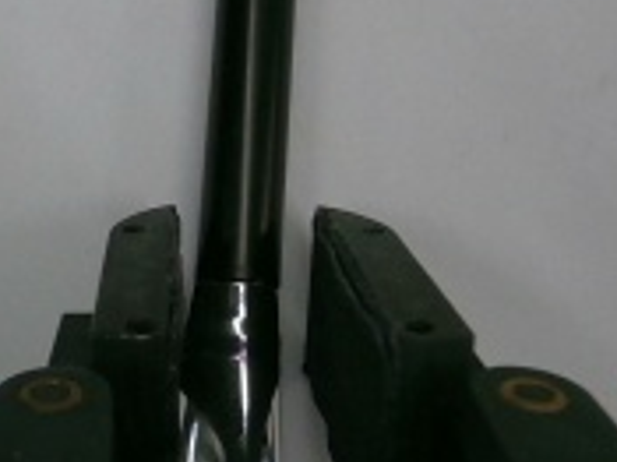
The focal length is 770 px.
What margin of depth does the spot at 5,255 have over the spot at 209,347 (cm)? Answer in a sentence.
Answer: The front-to-back separation from the spot at 209,347 back to the spot at 5,255 is 2 cm.
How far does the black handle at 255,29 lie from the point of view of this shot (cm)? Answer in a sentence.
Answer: The black handle at 255,29 appears at a camera distance of 9 cm.
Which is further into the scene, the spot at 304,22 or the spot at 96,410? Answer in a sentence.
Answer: Of the spot at 304,22 and the spot at 96,410, the one sitting further away is the spot at 304,22.
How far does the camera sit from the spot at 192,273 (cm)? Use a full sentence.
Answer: The distance from the camera to the spot at 192,273 comes out to 10 cm.
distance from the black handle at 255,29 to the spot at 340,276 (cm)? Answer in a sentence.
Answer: In the real scene, the black handle at 255,29 and the spot at 340,276 are separated by 3 cm, point to point.
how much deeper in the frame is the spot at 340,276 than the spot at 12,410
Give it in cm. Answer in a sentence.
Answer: Relative to the camera, the spot at 340,276 is deeper than the spot at 12,410 by 2 cm.
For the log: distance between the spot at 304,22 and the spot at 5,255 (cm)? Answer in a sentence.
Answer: As the crow flies, the spot at 304,22 to the spot at 5,255 is 6 cm.
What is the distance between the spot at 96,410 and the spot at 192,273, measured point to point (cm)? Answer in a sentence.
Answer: Between the spot at 96,410 and the spot at 192,273, the distance is 4 cm.
